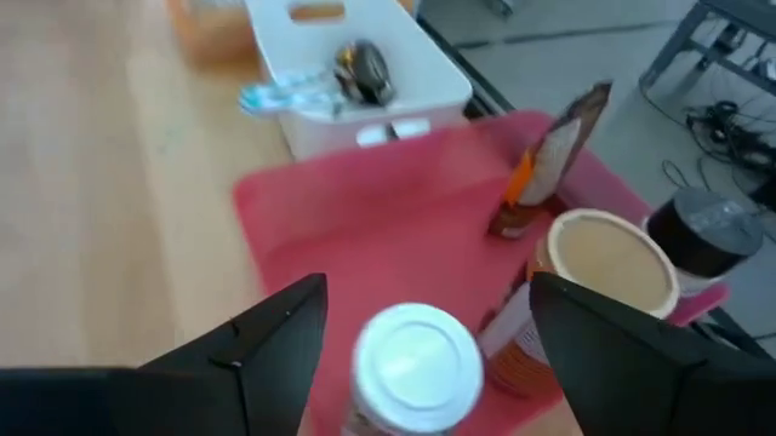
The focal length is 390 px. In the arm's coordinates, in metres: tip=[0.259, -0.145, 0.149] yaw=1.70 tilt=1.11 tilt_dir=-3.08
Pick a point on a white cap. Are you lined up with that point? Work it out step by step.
White cap: at (416, 356)
Going straight down, the gripper lands at: (405, 347)
Gap right in the picture ≈ 0.004 m
Gap up in the picture ≈ -0.003 m
Picture right, in the arm's axes = (cos(yaw), sin(yaw)) = (cos(1.70), sin(1.70)) = (-0.129, 0.992)
Picture up, in the arm's axes = (-sin(yaw), cos(yaw)) = (-0.992, -0.129)
Move = gap right · picture right + gap up · picture up = 0.004 · (-0.129, 0.992) + (-0.003) · (-0.992, -0.129) = (0.002, 0.004) m
Target = tip + move = (0.259, -0.145) + (0.002, 0.004) = (0.261, -0.141) m
Length of the move = √(0.002² + 0.004²) = 0.004 m
Lined up (within 0.02 m)? 0.004 < 0.02, so yes
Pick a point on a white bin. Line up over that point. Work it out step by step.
White bin: at (300, 44)
Going straight down, the gripper lands at: (405, 347)
Gap right in the picture ≈ -0.091 m
Gap up in the picture ≈ 0.339 m
Picture right, in the arm's axes = (cos(yaw), sin(yaw)) = (cos(1.70), sin(1.70)) = (-0.129, 0.992)
Picture up, in the arm's axes = (-sin(yaw), cos(yaw)) = (-0.992, -0.129)
Move = gap right · picture right + gap up · picture up = -0.091 · (-0.129, 0.992) + 0.339 · (-0.992, -0.129) = (-0.325, -0.134) m
Target = tip + move = (0.259, -0.145) + (-0.325, -0.134) = (-0.066, -0.279) m
Length of the move = √((-0.325)² + (-0.134)²) = 0.352 m
Already lined up (within 0.02 m)? 0.352 ≥ 0.02, so no
